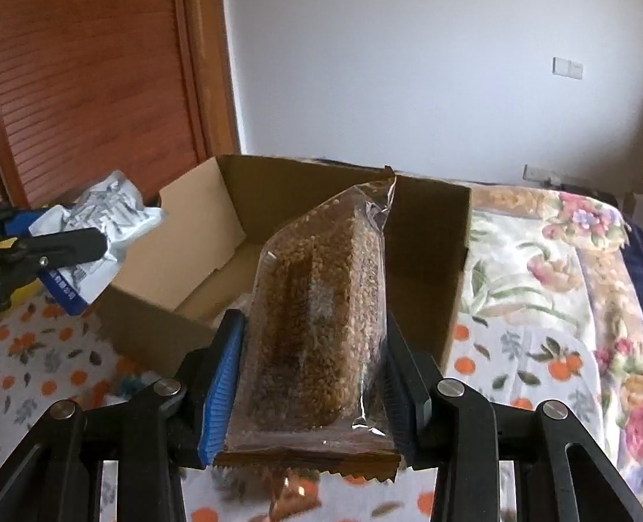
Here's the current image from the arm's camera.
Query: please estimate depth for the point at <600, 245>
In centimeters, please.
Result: 82.7 cm.
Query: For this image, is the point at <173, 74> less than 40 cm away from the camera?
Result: No.
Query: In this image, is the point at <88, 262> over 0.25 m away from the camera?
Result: No.
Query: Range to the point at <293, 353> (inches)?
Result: 3.8 in.
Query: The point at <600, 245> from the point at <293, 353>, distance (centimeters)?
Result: 110.2 cm.
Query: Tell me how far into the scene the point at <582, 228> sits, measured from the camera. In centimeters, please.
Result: 89.8 cm.
